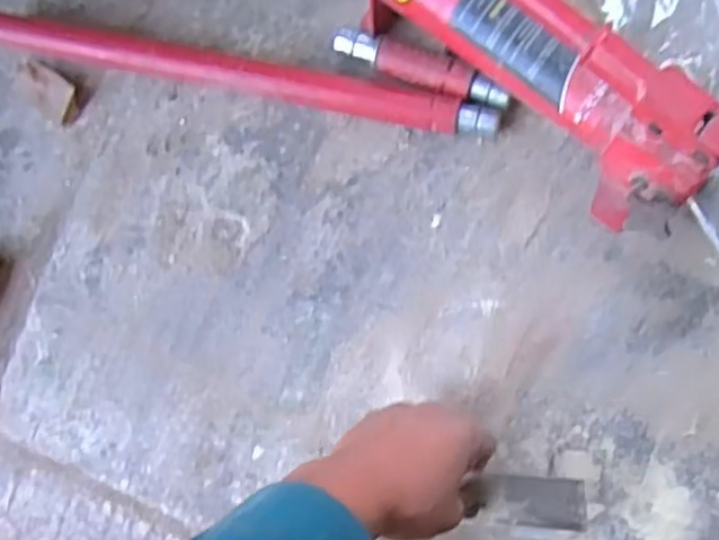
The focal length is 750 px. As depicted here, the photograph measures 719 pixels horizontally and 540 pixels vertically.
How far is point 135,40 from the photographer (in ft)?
2.243

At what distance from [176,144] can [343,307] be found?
20.4 cm

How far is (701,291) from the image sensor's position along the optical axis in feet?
1.849

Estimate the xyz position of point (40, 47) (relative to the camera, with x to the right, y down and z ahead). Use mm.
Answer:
(-264, -182, 689)

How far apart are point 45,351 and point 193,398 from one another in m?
0.140

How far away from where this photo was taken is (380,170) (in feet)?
2.089

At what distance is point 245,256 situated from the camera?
0.654m

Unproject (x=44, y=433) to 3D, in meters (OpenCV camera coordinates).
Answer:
(-0.270, 0.145, 0.671)

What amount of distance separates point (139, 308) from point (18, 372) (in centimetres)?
12.3

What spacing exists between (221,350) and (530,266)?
0.269 m

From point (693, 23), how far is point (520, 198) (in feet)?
0.636

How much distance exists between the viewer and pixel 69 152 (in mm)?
702

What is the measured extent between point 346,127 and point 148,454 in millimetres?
326

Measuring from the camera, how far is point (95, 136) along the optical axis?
2.293ft

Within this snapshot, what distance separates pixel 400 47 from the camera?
62.8 cm

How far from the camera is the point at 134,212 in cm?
67.9

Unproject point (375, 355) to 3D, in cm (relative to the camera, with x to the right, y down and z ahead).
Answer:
(1.6, 7.3, 61.6)

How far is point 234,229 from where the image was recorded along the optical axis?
661 millimetres
